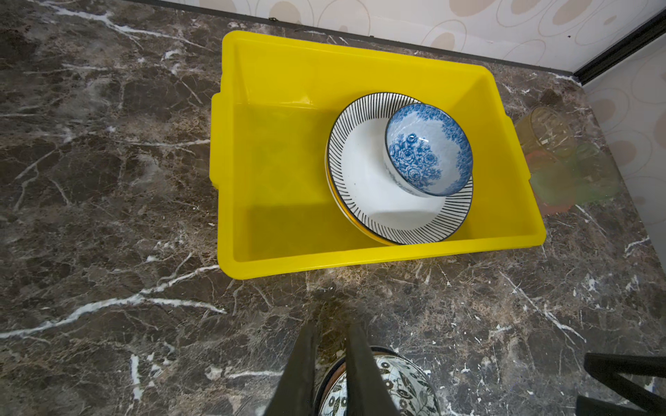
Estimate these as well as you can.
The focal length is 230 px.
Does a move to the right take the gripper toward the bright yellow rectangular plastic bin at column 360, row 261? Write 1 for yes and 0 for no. 1
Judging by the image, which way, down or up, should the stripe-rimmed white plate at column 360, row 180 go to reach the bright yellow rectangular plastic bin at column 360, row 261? Down
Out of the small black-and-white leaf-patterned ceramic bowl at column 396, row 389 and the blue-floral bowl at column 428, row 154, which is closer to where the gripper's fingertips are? The small black-and-white leaf-patterned ceramic bowl
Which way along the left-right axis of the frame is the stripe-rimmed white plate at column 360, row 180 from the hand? Right
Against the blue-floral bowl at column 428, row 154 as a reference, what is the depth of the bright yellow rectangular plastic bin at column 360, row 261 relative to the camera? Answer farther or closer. Closer
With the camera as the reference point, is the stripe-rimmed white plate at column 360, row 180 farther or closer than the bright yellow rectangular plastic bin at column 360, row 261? Farther
